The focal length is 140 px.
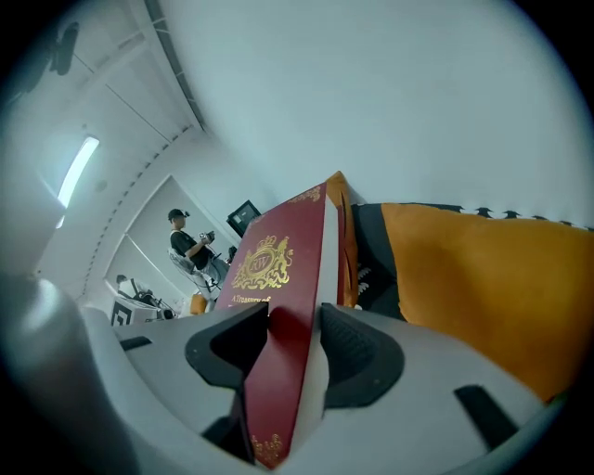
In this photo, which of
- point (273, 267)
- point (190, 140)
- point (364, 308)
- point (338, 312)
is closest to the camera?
point (338, 312)

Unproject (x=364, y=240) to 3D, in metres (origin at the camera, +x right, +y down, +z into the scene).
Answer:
(0.270, 0.019, 0.543)

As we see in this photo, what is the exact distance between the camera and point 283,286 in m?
0.11

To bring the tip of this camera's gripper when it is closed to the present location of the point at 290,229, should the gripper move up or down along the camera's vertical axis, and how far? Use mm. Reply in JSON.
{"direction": "up", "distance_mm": 59}

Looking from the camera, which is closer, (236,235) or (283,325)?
(283,325)

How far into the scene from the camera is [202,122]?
1781mm

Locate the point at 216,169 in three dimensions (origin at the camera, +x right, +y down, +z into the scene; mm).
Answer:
(-1448, -1194, 2181)

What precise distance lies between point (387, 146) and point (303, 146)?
395mm

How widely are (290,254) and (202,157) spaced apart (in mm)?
2961

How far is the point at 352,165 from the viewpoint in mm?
448

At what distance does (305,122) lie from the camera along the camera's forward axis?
1.474 feet

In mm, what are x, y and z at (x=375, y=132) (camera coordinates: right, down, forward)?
(200, -268, 288)

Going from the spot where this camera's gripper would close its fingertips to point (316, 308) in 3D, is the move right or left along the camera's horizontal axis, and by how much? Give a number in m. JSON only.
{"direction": "right", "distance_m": 0.020}

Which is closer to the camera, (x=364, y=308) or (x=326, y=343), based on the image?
(x=326, y=343)

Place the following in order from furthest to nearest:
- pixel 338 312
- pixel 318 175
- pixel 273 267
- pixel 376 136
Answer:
pixel 318 175, pixel 376 136, pixel 273 267, pixel 338 312

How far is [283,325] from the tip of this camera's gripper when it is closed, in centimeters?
1.8

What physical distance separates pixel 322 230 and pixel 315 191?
5.2 cm

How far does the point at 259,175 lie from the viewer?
5.585 feet

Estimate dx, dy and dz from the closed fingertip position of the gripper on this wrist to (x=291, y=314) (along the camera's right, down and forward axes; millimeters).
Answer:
(3, 5, -10)

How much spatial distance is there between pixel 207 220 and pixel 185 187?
735 millimetres

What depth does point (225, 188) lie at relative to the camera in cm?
229.2

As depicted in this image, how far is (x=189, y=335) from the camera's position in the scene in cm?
4.5

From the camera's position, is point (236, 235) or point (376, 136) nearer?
point (376, 136)

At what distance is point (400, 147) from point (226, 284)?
44.3 centimetres

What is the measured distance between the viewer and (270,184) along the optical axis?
5.128 feet

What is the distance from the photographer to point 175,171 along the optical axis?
1968 millimetres

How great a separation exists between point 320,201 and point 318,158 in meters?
0.53
